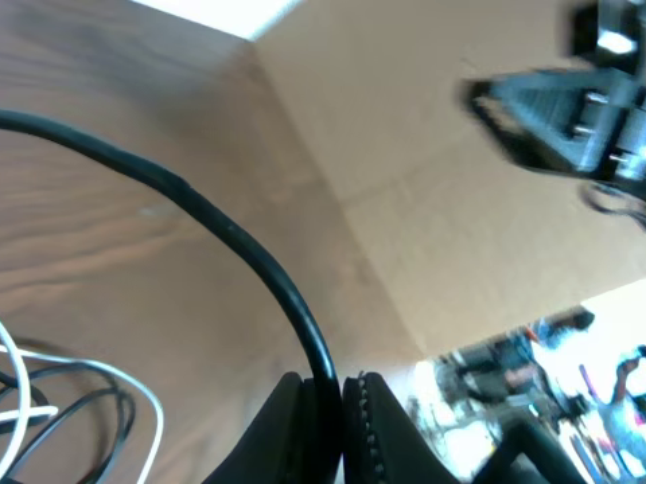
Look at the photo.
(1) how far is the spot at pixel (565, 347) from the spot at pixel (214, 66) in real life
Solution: About 297.3 centimetres.
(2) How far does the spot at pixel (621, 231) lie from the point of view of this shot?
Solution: It's about 77.4 centimetres away.
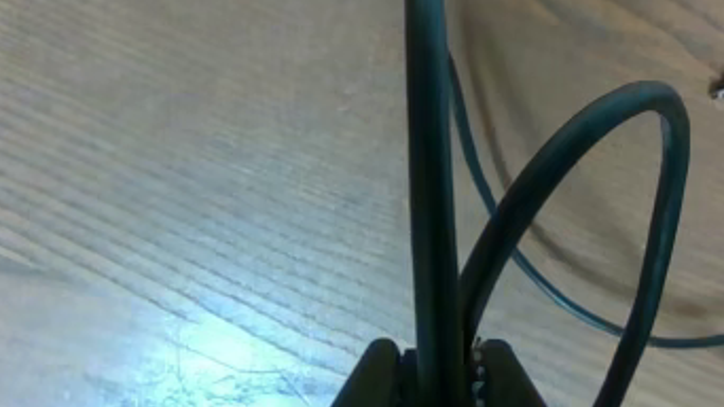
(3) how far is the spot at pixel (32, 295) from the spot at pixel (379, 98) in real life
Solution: About 16.8 centimetres.
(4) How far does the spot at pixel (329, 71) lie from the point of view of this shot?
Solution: It's about 30.4 centimetres away.
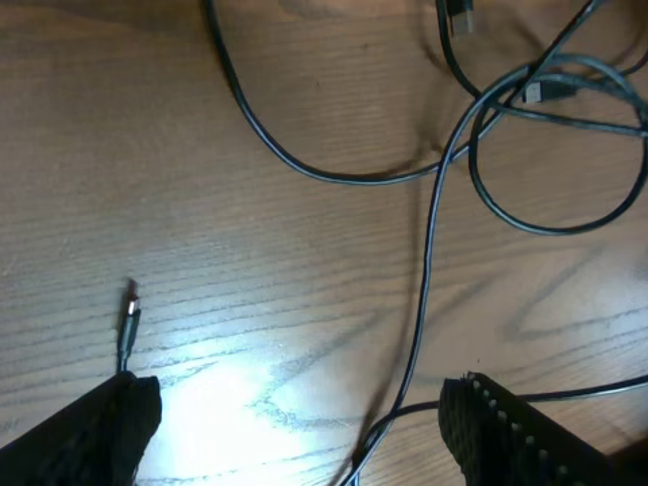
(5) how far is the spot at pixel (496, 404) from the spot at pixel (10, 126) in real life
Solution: About 23.3 centimetres.
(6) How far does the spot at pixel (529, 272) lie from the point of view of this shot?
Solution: It's about 33.3 centimetres away.
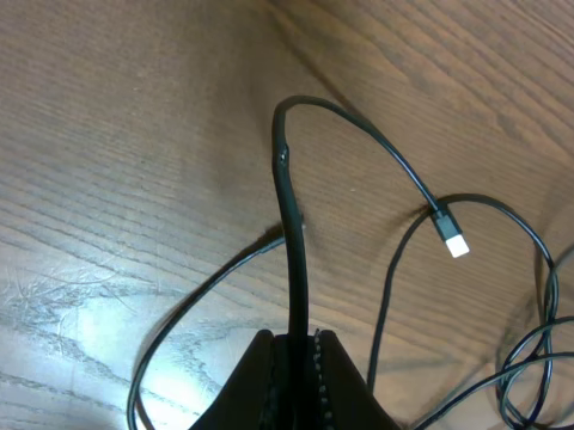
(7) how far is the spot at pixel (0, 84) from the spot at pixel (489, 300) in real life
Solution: About 36.1 centimetres.
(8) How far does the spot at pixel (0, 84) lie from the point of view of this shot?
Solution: It's about 21.0 centimetres away.
